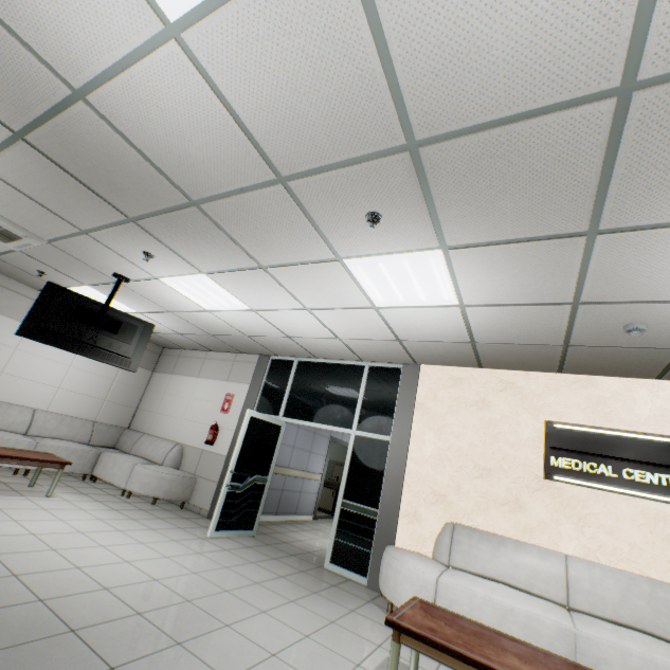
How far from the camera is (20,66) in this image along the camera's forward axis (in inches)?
85.0

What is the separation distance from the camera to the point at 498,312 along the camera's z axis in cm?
360

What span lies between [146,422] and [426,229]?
8282 mm

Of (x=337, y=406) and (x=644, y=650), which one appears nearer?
(x=644, y=650)

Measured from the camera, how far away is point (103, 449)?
7.35 meters

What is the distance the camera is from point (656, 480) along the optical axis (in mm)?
3777

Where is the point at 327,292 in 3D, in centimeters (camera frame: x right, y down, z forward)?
(-9, -51, 406)

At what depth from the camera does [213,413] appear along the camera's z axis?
741cm

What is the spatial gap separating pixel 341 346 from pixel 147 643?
4.17m

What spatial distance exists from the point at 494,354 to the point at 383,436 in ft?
7.09

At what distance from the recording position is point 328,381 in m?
6.46

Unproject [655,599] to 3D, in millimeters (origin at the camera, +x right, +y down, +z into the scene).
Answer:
(3150, 2600, 3336)

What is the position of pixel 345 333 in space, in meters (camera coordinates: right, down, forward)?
(0.16, -0.01, 5.17)

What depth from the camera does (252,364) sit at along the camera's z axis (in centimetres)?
750

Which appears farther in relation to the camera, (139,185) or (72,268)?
(72,268)

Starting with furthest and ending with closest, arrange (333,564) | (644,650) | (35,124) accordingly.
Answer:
(333,564) → (644,650) → (35,124)

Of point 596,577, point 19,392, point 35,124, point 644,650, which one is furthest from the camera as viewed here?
point 19,392

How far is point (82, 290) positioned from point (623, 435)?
860cm

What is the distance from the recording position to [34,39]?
77.8 inches

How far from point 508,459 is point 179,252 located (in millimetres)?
4975

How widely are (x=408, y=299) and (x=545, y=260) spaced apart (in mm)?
1379

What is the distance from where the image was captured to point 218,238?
3506 mm
